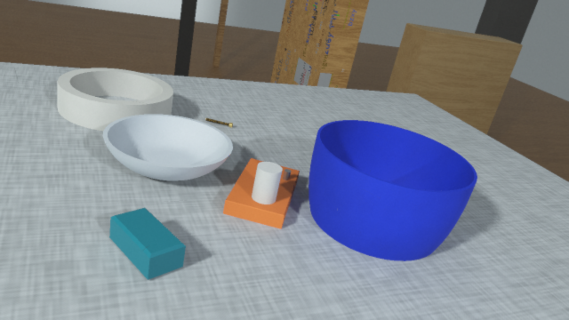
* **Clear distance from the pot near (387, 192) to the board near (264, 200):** 1.1 cm
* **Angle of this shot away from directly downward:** 66°
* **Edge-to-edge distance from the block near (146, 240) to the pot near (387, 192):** 9.5 cm
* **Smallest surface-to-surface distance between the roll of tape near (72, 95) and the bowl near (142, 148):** 1.7 cm
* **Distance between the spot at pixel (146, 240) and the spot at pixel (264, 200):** 8.8 cm
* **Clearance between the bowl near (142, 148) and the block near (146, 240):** 3.8 cm
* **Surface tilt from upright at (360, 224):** 9°
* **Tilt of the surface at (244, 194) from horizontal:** 0°
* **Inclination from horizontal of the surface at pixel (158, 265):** 90°
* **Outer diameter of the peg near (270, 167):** 1.6 cm
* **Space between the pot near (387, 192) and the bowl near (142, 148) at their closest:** 5.7 cm
